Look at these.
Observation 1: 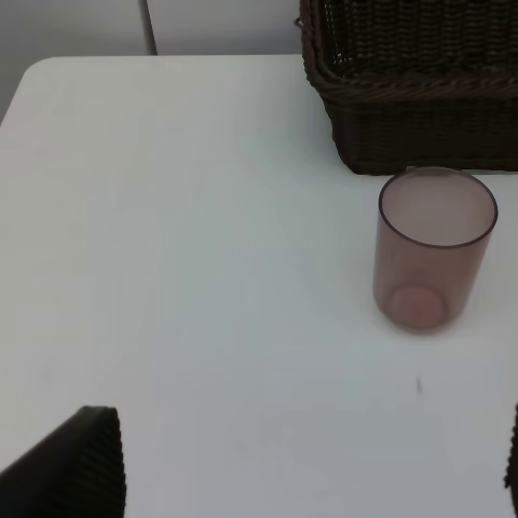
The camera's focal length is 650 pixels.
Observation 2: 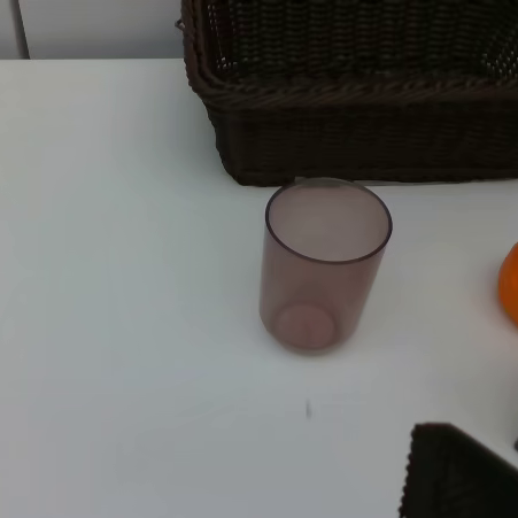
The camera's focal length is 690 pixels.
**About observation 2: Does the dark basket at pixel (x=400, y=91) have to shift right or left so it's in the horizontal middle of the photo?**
left

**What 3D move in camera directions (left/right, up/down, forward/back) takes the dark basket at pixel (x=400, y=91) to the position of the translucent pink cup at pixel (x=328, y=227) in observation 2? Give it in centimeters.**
5.5 centimetres left; 9.1 centimetres down; 4.7 centimetres back

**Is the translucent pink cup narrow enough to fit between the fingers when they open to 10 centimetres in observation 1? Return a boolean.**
true

